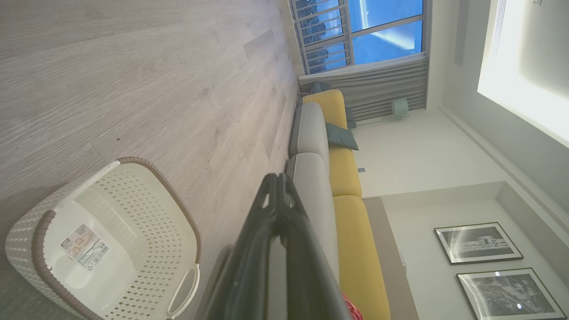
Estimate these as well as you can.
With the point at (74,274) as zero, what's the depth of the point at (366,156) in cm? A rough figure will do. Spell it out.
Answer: Two hundred ninety-nine centimetres
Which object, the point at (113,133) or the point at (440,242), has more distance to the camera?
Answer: The point at (440,242)
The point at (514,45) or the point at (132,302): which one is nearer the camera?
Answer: The point at (132,302)
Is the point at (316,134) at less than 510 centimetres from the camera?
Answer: Yes
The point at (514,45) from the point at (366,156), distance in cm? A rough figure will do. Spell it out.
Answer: Two hundred twenty-nine centimetres
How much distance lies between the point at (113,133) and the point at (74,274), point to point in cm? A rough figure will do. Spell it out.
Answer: Thirty-one centimetres
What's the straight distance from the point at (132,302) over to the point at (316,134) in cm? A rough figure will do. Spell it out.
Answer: Two hundred seven centimetres
